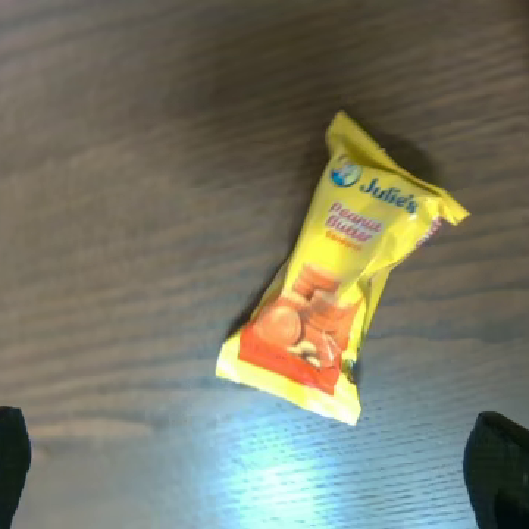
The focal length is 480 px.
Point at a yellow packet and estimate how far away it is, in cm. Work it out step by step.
Location: (378, 210)
Opposite edges: (287, 399), (399, 167)
Span in the image = sqrt((399 - 287)^2 + (399 - 167)^2) = 258 px
True span ≈ 10.8 cm
Distance = focal length * true span / span in the image = 480 * 10.8 / 258 = 20.1 cm
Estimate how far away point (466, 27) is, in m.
0.21
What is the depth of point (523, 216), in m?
0.21
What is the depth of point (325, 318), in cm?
18.6
